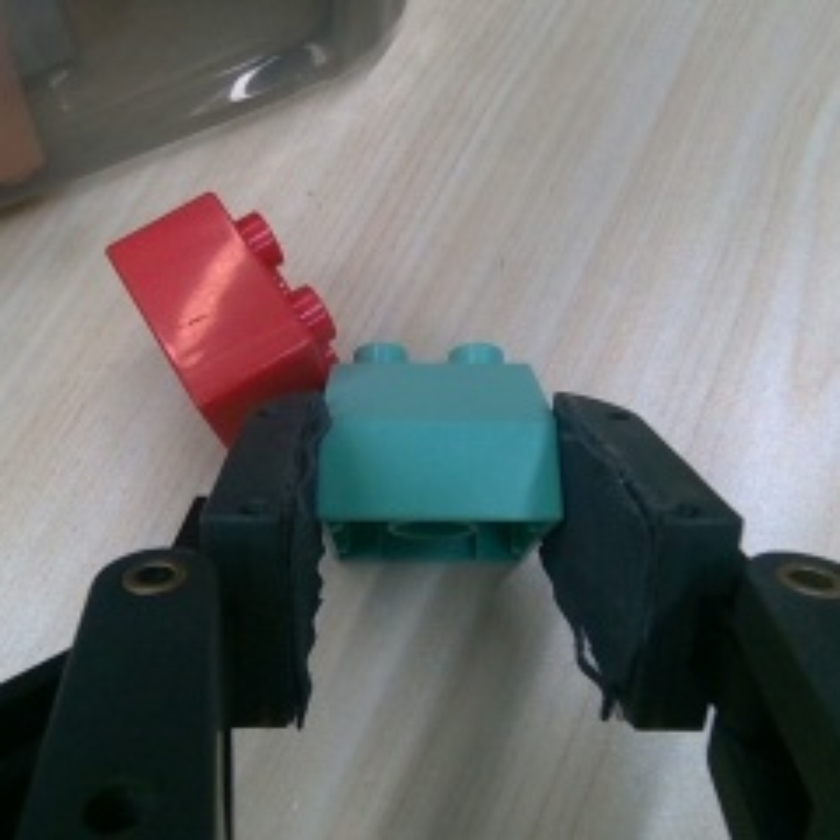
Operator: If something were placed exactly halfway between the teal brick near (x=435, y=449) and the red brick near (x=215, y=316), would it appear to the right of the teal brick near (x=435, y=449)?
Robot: No.
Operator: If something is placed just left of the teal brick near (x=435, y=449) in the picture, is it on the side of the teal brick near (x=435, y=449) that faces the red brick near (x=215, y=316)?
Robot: Yes.
